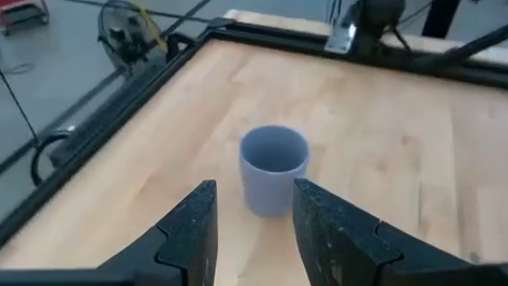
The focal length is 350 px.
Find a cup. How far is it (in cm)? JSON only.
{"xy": [275, 148], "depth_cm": 47.4}
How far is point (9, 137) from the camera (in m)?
2.03
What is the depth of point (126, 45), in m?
1.97
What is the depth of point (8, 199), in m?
1.67
